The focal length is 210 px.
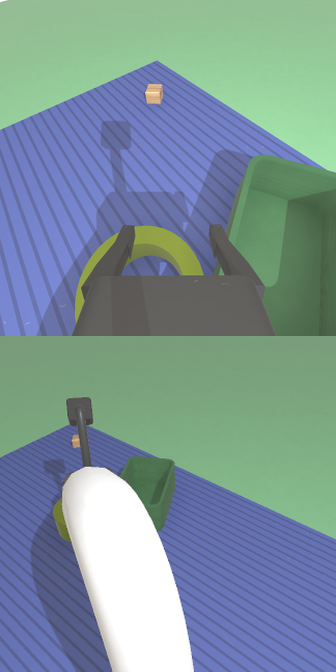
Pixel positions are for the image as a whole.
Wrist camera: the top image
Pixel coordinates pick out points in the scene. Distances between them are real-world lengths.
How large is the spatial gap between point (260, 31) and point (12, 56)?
2.409m

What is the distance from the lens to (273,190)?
0.860 feet

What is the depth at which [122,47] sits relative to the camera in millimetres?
1989

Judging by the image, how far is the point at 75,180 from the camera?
0.307 meters

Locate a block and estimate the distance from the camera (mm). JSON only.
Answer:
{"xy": [154, 93], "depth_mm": 379}

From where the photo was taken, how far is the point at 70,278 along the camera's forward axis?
231 mm

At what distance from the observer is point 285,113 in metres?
1.333

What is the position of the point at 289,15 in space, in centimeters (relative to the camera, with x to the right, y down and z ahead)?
(127.4, -159.3, 218.6)

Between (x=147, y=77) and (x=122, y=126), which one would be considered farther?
(x=147, y=77)

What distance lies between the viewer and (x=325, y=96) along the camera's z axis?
55.41 inches

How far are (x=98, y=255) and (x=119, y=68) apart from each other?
6.088ft

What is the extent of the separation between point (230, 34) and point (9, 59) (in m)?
2.117

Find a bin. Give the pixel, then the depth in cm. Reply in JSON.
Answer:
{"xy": [289, 242], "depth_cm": 23.7}

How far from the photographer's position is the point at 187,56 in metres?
1.825

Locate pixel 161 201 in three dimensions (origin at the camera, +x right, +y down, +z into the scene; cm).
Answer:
(-0.9, 4.4, 27.9)

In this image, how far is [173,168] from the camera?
0.309 m

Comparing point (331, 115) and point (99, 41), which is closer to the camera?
point (331, 115)

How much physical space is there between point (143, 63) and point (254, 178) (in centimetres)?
181.8

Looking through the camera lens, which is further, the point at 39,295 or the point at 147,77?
the point at 147,77
